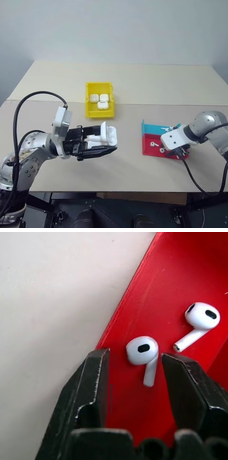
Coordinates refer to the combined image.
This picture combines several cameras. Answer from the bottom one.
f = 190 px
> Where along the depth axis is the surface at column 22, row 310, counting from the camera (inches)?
4.0
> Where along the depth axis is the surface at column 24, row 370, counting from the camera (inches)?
4.2
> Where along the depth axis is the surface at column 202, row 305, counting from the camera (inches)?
4.1
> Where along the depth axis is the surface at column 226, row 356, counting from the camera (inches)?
4.6
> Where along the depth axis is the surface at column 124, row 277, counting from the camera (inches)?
4.2
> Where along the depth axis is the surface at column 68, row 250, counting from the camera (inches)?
4.0
